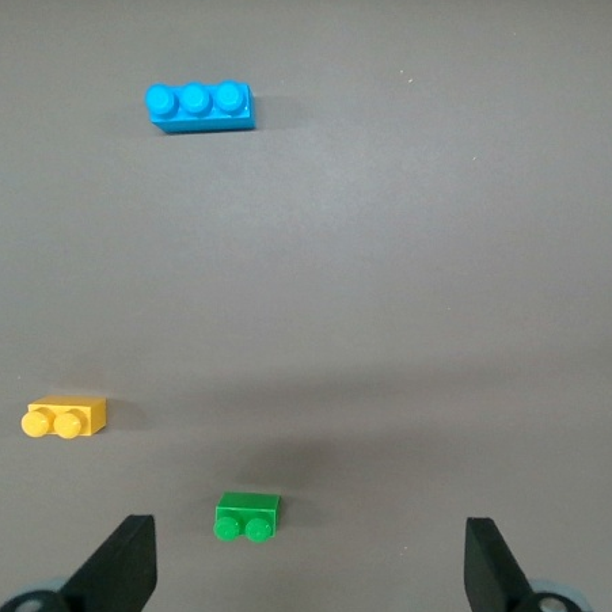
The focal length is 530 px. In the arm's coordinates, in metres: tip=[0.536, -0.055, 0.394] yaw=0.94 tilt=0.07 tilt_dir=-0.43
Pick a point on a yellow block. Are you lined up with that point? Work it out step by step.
Yellow block: pixel (68, 418)
Where the gripper would land: (331, 330)
Error right in the image ≈ -0.260 m
Error up in the image ≈ -0.072 m
Image right, in the arm's axes = (cos(yaw), sin(yaw)) = (cos(0.94), sin(0.94)) = (0.590, 0.808)
Image up, in the arm's axes = (-sin(yaw), cos(yaw)) = (-0.808, 0.590)
Move = error right × image right + error up × image up = -0.260 × (0.590, 0.808) + (-0.072) × (-0.808, 0.590) = (-0.095, -0.253) m
Target = tip + move = (0.536, -0.055) + (-0.095, -0.253) = (0.441, -0.308) m
Distance to move = √((-0.095)² + (-0.253)²) = 0.270 m
Lined up (within 0.02 m)? 0.270 ≥ 0.02, so no
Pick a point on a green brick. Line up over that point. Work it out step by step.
Green brick: pixel (250, 514)
Where the gripper would land: (331, 330)
Error right in the image ≈ -0.089 m
Error up in the image ≈ -0.184 m
Image right, in the arm's axes = (cos(yaw), sin(yaw)) = (cos(0.94), sin(0.94)) = (0.590, 0.808)
Image up, in the arm's axes = (-sin(yaw), cos(yaw)) = (-0.808, 0.590)
Move = error right × image right + error up × image up = -0.089 × (0.590, 0.808) + (-0.184) × (-0.808, 0.590) = (0.096, -0.180) m
Target = tip + move = (0.536, -0.055) + (0.096, -0.180) = (0.632, -0.235) m
Distance to move = √(0.096² + (-0.180)²) = 0.204 m
Lined up before the move (within 0.02 m)? 0.204 ≥ 0.02, so no
